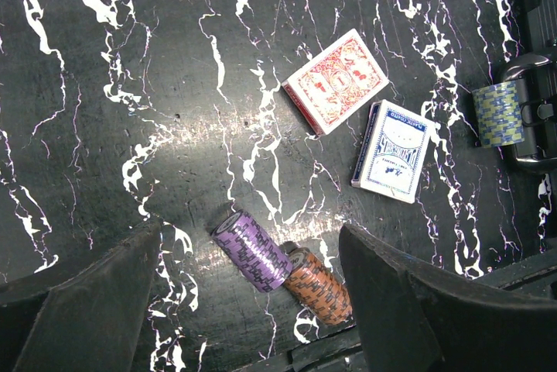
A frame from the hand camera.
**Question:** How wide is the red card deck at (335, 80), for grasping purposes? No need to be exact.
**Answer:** 7 centimeters

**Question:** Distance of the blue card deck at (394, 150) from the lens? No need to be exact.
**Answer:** 34 centimeters

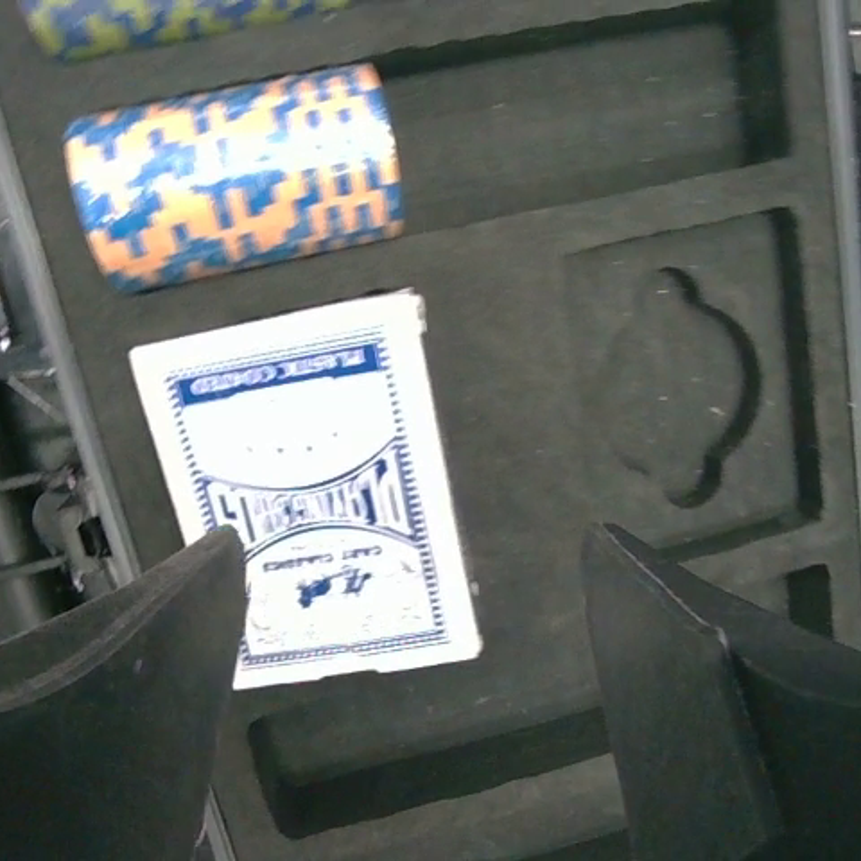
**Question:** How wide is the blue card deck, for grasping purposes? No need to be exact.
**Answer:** 7 centimeters

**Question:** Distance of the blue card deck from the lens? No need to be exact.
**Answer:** 19 centimeters

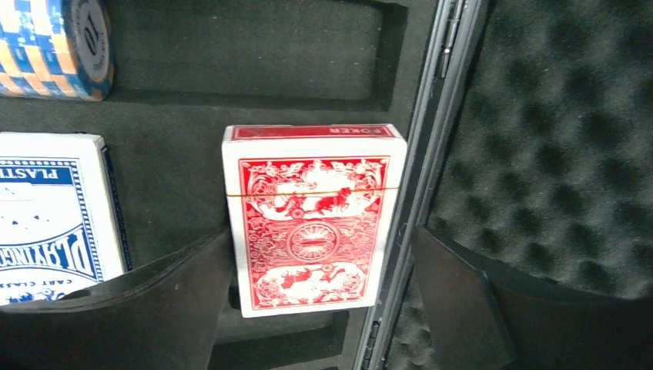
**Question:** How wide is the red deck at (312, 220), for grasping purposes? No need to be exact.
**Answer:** 7 centimeters

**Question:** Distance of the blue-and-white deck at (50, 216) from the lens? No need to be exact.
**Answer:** 12 centimeters

